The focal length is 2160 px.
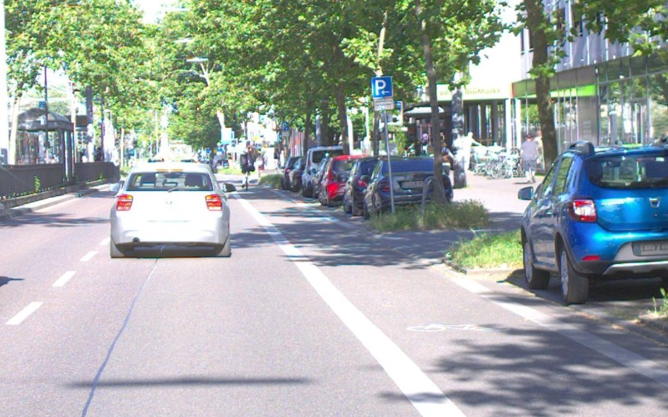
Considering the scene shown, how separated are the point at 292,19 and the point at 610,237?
44527 mm

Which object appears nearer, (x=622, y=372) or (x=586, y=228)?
(x=622, y=372)

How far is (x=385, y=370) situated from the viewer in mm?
15075

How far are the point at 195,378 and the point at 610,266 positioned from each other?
7.59 meters

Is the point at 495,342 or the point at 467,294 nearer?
the point at 495,342

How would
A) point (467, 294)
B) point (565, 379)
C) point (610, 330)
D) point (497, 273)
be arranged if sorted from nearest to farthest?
point (565, 379)
point (610, 330)
point (467, 294)
point (497, 273)

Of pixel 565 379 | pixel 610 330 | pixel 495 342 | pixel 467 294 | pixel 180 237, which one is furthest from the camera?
pixel 180 237

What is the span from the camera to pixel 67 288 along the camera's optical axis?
24.3 metres

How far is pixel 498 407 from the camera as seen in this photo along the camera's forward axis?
13.0m

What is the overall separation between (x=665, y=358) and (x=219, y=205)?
50.4 feet

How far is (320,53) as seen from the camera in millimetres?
63651

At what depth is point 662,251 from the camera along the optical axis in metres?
21.1

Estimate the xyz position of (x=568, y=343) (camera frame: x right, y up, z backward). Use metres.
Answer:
(1.86, -1.07, -17.25)

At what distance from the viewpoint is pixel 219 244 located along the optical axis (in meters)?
31.2

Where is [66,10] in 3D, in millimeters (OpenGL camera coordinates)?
(-8807, 6497, -70792)

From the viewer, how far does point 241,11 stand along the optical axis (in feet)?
215

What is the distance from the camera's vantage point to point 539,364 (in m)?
15.5

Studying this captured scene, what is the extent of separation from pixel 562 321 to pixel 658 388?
5376mm

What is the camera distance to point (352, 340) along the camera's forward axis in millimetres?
17494

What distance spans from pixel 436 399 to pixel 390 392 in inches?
18.9

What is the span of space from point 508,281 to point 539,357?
963cm

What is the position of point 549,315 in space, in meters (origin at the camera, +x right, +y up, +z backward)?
(2.03, -1.00, -20.49)

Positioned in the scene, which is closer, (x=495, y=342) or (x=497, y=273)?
(x=495, y=342)
